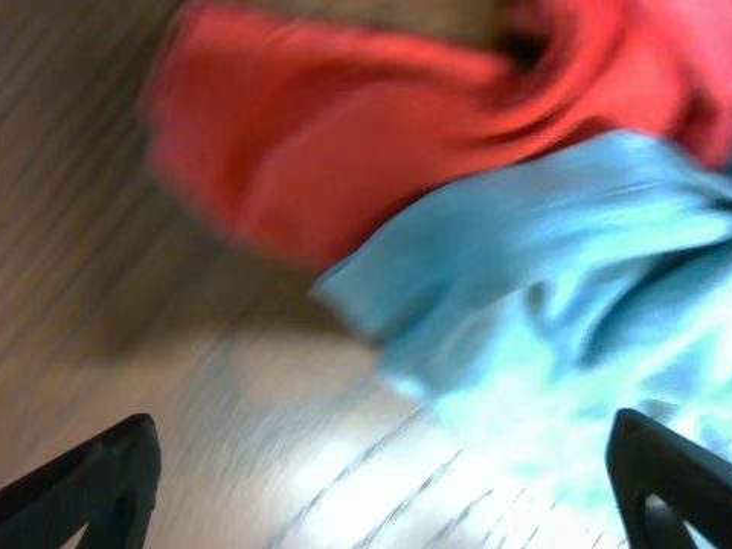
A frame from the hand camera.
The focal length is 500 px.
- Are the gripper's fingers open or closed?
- The gripper's fingers are open, with a wide gap between them.
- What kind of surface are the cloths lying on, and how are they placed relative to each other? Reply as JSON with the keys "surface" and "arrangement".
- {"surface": "wood-grain surface", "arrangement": "the red cloth and the light blue cloth are next to each other, touching"}
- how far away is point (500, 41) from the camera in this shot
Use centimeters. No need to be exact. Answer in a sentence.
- Along the camera's viewing axis, point (500, 41) is 13 centimeters out.
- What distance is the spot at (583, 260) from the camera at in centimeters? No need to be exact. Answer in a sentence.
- The z-distance from the camera to the spot at (583, 260) is 11 centimeters.
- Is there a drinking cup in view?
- No, there is no drinking cup in view.
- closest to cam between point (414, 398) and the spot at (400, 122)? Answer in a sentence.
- Depth-wise, of point (414, 398) and the spot at (400, 122), the nearer is the spot at (400, 122).
